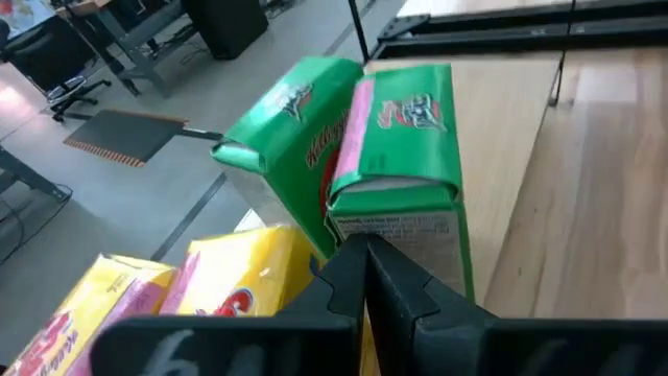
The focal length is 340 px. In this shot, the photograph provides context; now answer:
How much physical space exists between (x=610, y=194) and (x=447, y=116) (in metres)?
0.22

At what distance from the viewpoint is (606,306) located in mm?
200

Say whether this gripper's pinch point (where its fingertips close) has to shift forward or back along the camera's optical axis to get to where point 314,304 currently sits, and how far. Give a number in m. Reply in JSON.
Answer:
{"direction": "back", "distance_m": 0.048}

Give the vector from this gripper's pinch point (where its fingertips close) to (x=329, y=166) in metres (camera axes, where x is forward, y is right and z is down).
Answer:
(0.029, -0.013, -0.029)

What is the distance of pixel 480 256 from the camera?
200mm

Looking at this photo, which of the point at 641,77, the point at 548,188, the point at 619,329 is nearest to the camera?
the point at 619,329

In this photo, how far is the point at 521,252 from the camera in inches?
9.37

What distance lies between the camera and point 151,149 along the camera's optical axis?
2.32m

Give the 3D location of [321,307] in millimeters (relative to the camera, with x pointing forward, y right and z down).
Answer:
(61, -3, 21)

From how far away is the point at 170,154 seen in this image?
223.4cm

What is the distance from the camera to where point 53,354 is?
0.10 m

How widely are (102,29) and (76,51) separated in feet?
2.88

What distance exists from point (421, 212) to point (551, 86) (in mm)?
249

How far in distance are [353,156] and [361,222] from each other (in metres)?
0.02

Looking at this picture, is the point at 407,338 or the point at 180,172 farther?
the point at 180,172

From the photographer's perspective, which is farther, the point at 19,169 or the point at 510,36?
the point at 19,169

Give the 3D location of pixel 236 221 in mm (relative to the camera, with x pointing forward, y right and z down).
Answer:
(1585, -467, 147)

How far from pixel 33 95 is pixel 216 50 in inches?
85.55

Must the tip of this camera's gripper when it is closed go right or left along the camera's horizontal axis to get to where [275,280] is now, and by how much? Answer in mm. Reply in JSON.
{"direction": "left", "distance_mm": 27}

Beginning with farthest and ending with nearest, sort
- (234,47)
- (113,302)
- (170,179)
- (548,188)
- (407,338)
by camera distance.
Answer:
(234,47), (170,179), (548,188), (113,302), (407,338)

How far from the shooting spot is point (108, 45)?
10.234 ft

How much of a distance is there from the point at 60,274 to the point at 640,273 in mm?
2312

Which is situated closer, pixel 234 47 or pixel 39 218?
pixel 39 218

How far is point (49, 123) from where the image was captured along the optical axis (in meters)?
3.41

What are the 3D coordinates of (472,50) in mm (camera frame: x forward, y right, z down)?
(401, 163, -167)

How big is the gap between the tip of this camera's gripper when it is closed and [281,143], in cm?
4.9

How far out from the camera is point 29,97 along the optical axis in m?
3.50
